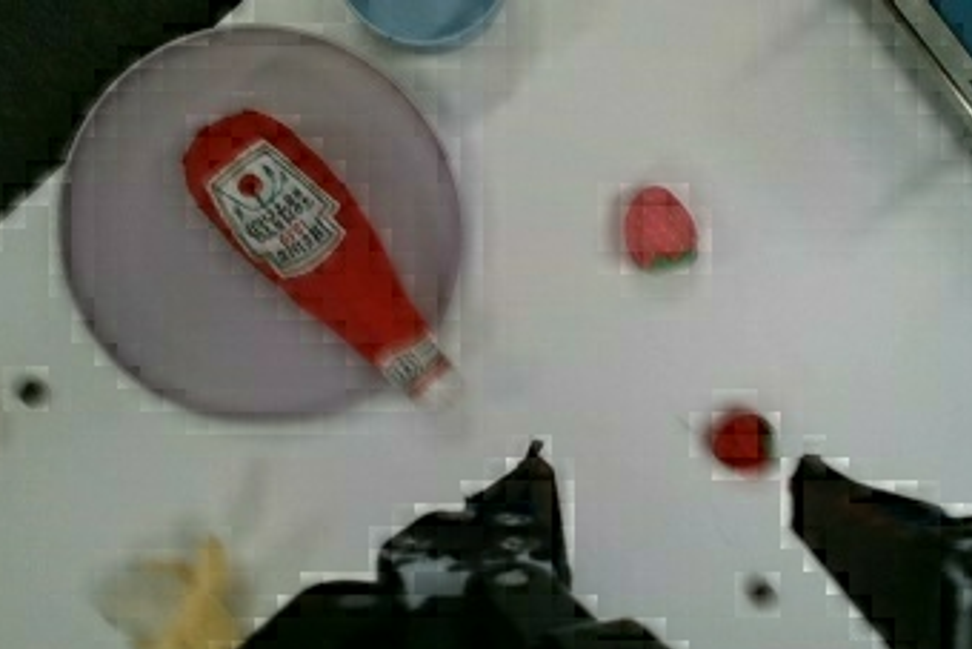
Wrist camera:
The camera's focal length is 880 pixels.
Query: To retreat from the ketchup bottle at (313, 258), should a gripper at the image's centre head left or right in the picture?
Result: right
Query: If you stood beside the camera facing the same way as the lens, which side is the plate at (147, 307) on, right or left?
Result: left
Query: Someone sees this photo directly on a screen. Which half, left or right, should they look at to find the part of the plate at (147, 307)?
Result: left
